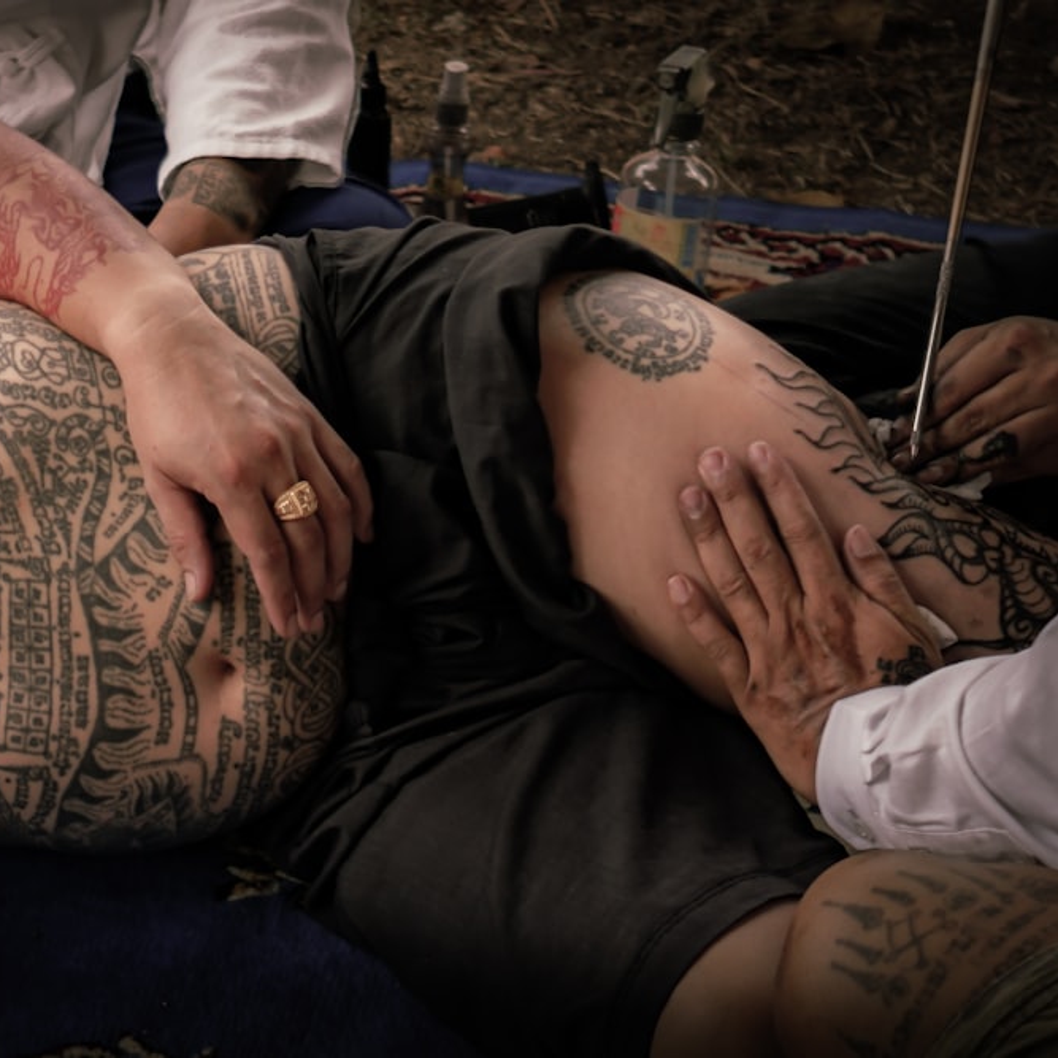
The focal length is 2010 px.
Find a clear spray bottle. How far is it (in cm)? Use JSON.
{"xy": [673, 173], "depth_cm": 169.8}
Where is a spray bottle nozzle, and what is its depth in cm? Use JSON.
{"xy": [681, 89], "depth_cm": 157.7}
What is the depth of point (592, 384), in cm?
109.3
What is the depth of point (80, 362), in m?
1.114
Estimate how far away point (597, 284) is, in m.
1.124
